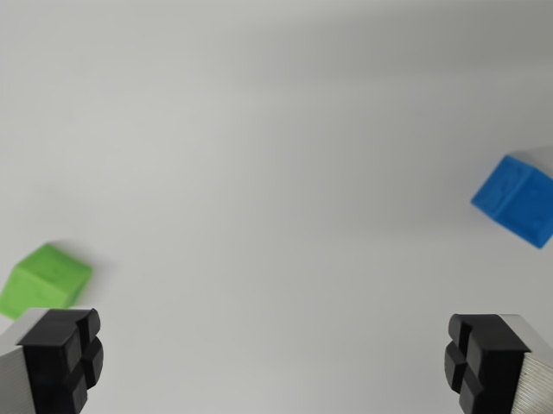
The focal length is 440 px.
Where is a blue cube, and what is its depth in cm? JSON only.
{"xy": [517, 200], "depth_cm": 36.9}
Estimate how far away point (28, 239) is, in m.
0.45
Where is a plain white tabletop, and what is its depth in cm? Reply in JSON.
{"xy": [276, 172], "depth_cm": 42.0}
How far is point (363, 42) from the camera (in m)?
0.38
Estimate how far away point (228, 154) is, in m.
0.42
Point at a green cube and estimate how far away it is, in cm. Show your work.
Location: (43, 279)
Opposite edges: (12, 271), (72, 305)
Size in the image = sqrt((72 - 12)**2 + (305 - 271)**2) = 69 px
True size ~ 6.4 cm
Depth = focal length * true size / size in the image = 440 * 6.4 / 69 = 40.8 cm
